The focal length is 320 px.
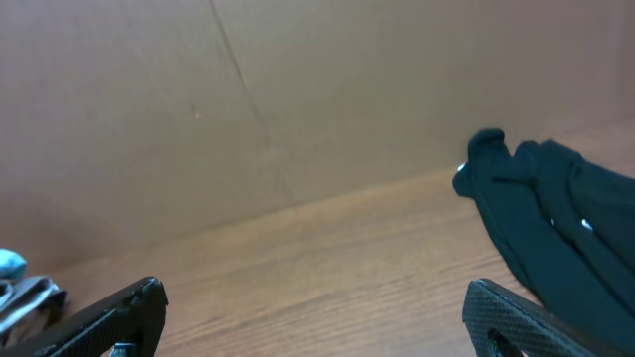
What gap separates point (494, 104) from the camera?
0.561 m

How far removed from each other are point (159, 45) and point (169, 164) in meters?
0.214

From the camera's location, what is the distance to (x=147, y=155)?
0.604m

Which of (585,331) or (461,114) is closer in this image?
(585,331)

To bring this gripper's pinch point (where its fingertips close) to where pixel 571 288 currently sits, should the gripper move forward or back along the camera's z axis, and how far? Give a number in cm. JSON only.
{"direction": "forward", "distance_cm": 20.5}

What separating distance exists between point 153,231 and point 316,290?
0.436 meters

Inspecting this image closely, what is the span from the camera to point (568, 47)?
1.695ft

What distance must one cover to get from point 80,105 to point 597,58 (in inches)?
34.60

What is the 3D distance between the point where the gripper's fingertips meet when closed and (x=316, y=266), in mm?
392

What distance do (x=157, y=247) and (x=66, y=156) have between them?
0.246 metres

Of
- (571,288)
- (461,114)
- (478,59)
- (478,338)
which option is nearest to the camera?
(478,338)

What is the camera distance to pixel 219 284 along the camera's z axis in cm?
50.7

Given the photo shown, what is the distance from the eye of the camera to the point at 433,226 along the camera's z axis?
1.544ft

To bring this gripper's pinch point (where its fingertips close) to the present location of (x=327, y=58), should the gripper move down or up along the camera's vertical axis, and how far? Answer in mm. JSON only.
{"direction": "up", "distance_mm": 230}

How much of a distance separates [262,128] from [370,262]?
0.300 m

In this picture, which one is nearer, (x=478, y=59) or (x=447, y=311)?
(x=447, y=311)

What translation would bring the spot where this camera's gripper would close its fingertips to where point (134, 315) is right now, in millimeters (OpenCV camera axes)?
(-45, 0, -15)

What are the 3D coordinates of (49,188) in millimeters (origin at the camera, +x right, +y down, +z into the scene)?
(-532, 24, 639)

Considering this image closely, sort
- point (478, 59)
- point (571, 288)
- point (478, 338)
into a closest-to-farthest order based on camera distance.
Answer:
point (478, 338), point (571, 288), point (478, 59)

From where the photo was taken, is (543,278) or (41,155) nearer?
(543,278)

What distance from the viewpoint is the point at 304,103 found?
0.561m

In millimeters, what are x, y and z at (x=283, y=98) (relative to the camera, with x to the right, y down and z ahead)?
(-54, -136, 556)

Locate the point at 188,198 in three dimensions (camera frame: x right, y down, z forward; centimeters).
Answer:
(-25.6, 4.4, 65.1)

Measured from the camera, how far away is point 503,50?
519 millimetres

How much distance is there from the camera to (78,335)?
0.204 ft

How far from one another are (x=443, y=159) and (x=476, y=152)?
65 mm

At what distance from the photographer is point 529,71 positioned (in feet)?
1.756
